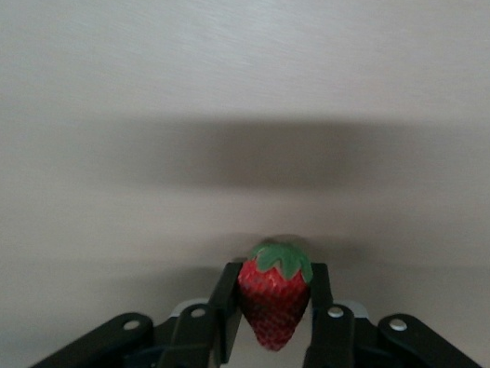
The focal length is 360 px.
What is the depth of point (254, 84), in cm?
14.6
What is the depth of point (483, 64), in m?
0.15
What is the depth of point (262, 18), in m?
0.14
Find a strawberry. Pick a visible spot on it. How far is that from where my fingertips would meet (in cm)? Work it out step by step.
Where the fingertips would meet: pixel (275, 284), depth ≈ 16.4 cm
Strawberry: pixel (272, 304), depth ≈ 13.5 cm
Forward = object depth - fingertip depth = 13.5 - 16.4 = -2.9 cm
Right of the fingertips ≈ 0.1 cm
Down from the fingertips ≈ -0.4 cm
Straight-line distance = sqrt(forward^2 + right^2 + down^2) = sqrt((-2.9)^2 + 0.1^2 + (-0.4)^2) = 2.9 cm
